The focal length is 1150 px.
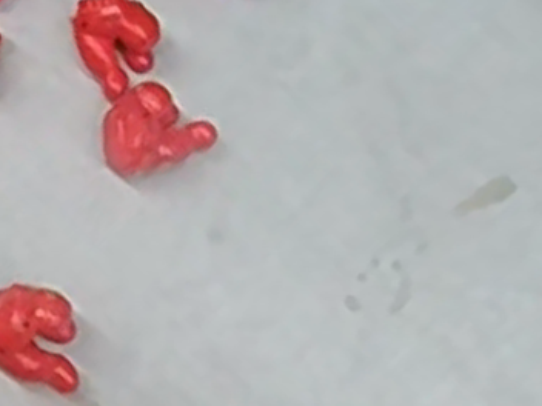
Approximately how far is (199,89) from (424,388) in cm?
8.2

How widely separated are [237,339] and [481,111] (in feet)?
0.253

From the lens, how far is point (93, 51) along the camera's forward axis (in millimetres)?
253

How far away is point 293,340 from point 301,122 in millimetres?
50

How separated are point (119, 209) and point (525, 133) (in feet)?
0.308

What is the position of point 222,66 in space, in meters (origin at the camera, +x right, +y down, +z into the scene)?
(-0.011, -0.031, 0.265)

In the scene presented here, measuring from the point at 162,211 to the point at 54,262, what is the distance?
0.086 feet

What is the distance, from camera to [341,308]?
0.827 feet

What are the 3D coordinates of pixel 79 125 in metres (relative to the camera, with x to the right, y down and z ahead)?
(-0.043, -0.018, 0.257)

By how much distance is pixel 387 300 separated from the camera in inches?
9.98

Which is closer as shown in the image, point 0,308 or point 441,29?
point 0,308

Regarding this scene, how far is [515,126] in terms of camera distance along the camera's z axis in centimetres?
26.8

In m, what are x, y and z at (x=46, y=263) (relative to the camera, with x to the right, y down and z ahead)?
(-0.048, 0.013, 0.245)

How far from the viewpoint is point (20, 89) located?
0.844 feet

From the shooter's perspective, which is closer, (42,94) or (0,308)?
(0,308)

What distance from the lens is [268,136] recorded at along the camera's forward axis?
262mm

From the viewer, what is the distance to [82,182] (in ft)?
0.828

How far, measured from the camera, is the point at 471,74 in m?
0.270

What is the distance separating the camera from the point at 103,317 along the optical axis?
0.801 feet

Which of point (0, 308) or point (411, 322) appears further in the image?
point (411, 322)

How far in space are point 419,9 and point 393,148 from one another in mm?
35
